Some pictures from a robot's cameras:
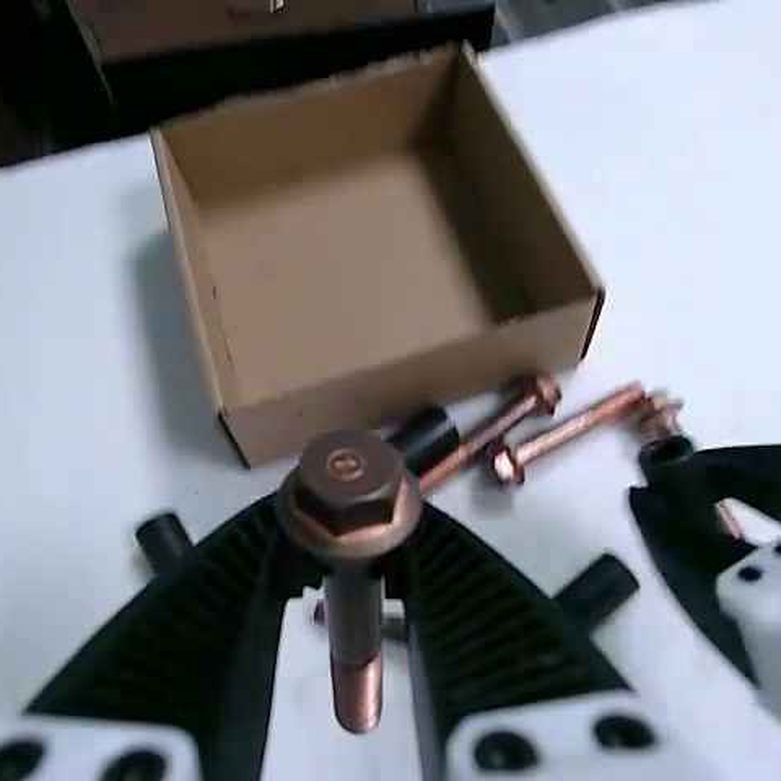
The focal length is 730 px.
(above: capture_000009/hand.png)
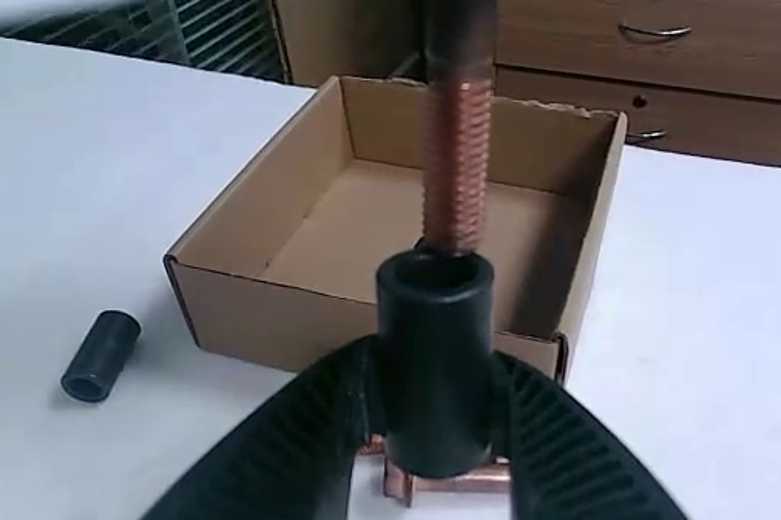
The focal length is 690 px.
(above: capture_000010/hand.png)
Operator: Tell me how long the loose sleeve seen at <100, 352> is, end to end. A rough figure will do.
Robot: approximately 39 mm
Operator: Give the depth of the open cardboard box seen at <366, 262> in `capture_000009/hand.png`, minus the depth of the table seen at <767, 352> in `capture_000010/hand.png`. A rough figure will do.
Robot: 77 mm
